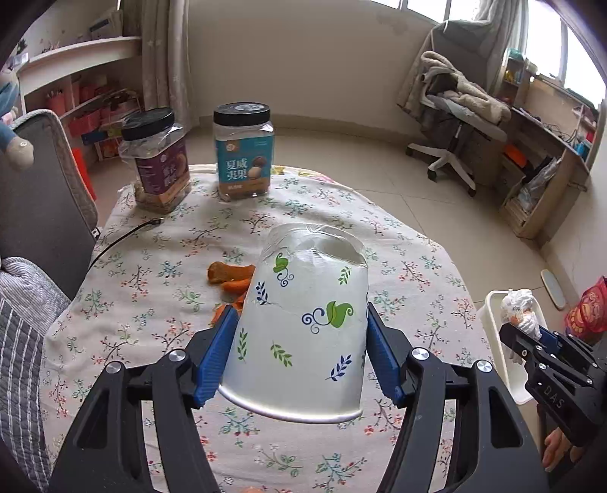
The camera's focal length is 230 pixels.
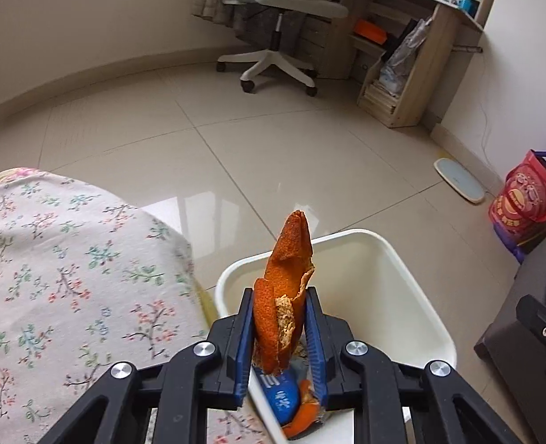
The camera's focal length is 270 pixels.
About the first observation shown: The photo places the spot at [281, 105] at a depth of 1.331 metres.
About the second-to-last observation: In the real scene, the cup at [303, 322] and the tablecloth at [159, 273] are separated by 0.273 metres, point to point.
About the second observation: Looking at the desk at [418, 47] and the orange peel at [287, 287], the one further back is the desk.
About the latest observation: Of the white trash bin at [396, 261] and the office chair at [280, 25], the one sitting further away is the office chair.
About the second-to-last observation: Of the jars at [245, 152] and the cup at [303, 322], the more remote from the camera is the jars.
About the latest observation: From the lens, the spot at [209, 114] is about 1.003 metres away.
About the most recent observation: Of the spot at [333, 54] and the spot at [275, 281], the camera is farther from the spot at [333, 54].
